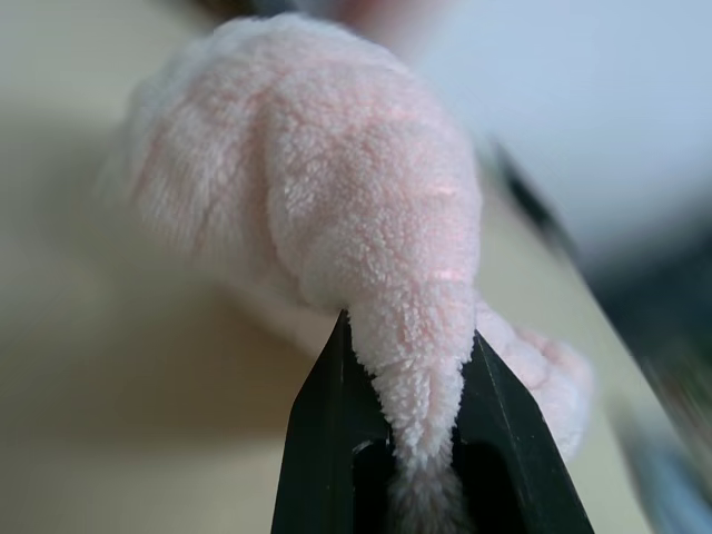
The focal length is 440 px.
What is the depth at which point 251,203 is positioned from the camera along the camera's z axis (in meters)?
0.087

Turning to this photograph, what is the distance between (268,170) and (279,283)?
23 mm

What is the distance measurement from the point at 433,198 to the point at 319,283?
0.077 feet

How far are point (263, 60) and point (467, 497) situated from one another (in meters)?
0.089

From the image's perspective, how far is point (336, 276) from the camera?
0.234ft

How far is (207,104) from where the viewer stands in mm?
90

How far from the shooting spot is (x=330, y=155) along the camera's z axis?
77 mm

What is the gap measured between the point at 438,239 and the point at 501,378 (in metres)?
0.022

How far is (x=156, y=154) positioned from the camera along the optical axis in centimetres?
9.1

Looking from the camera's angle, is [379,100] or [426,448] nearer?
[426,448]

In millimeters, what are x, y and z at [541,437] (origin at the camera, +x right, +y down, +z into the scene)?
(25, 23, 59)

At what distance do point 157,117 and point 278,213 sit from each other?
0.124 feet

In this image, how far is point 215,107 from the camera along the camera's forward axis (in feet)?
0.293

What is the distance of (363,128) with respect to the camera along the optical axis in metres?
0.077

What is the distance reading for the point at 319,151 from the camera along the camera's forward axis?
0.256 ft

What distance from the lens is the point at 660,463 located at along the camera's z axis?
1.242 feet

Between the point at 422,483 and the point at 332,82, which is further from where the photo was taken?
the point at 332,82

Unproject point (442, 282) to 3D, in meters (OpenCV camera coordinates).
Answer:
(0.013, 0.002, 0.064)

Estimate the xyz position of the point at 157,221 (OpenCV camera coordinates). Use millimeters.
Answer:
(-41, -10, 91)

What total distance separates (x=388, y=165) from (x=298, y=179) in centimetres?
1.7

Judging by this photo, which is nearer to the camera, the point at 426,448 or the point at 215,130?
the point at 426,448
